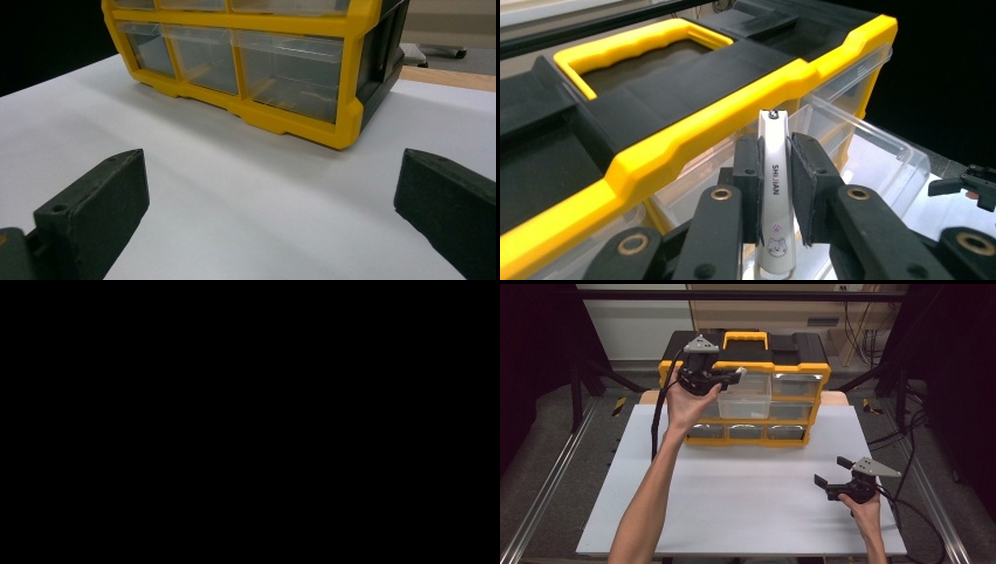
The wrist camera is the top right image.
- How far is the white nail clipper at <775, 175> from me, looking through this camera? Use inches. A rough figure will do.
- Close to 4 in.
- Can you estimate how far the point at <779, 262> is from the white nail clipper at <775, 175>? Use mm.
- 28 mm
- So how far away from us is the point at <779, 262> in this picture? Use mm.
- It's about 80 mm away.
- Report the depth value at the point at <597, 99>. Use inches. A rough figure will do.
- I'd say 5 in.
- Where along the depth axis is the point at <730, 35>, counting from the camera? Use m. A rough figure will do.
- Depth: 0.20 m.
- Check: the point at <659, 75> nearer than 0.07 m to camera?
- Nope
